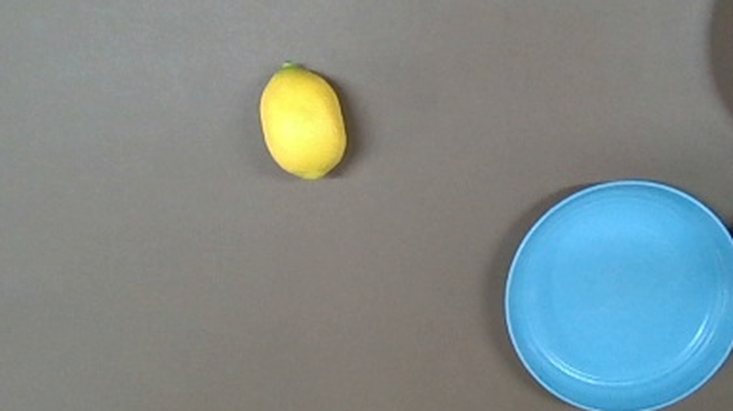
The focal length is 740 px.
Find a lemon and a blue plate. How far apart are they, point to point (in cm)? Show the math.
Lemon: at (301, 115), depth ≈ 55.0 cm
Blue plate: at (623, 305), depth ≈ 62.5 cm
Gap across the image ≈ 30.0 cm
Depth gap = 62.5 - 55.0 = 7.5 cm
Distance = sqrt(gap across the image^2 + depth gap^2) = sqrt(30.0^2 + 7.5^2) = 30.9 cm
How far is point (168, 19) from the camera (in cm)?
59.4
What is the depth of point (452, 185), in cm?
61.5
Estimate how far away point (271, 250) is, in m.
0.62
